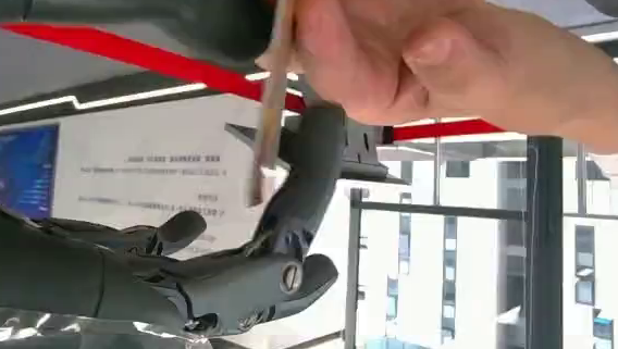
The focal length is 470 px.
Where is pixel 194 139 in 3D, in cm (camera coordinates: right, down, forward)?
(-79.9, -24.1, 318.8)

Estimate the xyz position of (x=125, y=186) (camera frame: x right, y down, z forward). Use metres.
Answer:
(-1.389, 0.092, 3.438)

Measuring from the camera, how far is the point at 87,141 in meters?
3.75

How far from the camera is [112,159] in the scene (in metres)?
3.56

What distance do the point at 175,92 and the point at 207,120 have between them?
50.5 cm

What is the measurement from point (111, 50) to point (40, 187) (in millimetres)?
3798

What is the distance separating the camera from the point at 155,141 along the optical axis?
336.0 cm

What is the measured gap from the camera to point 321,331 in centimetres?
317.8

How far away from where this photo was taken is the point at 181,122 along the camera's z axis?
327.5cm

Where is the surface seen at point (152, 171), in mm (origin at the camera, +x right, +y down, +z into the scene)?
(-1137, -23, 3322)

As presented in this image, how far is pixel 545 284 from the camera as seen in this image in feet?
8.59

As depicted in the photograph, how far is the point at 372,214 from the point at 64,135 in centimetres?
272.6

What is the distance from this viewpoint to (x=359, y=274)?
3.39 metres

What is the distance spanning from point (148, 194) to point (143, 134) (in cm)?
47.1

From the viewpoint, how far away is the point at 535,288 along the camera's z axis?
2639 millimetres

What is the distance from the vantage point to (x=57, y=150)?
3.96 m
